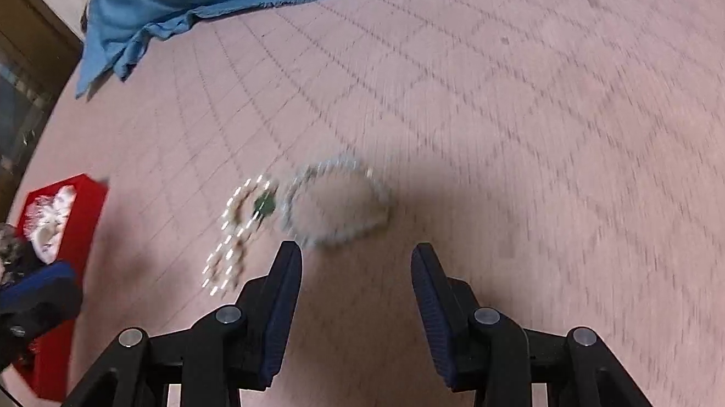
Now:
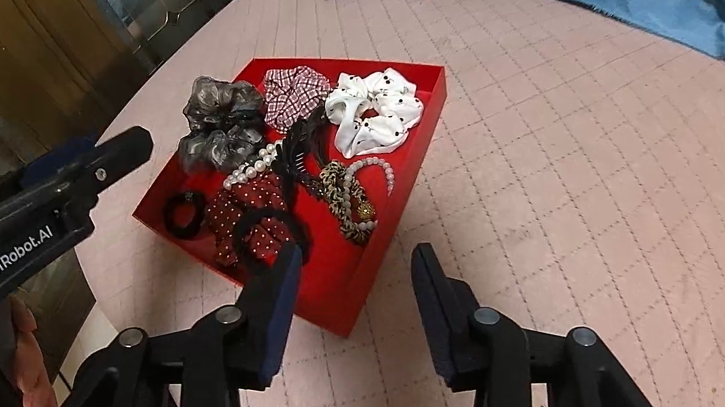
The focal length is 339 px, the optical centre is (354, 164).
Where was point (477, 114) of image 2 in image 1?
[120, 205]
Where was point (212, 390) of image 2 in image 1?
on the gripper
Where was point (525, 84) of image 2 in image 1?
[156, 154]
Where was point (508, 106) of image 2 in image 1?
[138, 188]
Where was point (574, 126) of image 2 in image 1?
[175, 192]
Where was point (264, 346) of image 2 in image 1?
on the gripper
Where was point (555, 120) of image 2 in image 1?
[163, 191]
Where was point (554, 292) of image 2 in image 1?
hidden
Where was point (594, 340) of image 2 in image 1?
on the gripper
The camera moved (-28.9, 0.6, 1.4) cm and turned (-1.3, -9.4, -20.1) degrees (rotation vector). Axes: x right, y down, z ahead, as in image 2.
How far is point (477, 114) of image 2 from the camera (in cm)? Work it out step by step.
Match in image 1: (120, 205)
Lens distortion: too large to triangulate
Estimated depth: about 28.7 cm
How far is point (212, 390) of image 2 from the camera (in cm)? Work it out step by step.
Match in image 1: it moves with the camera, so can't triangulate
Estimated depth: about 5.2 cm
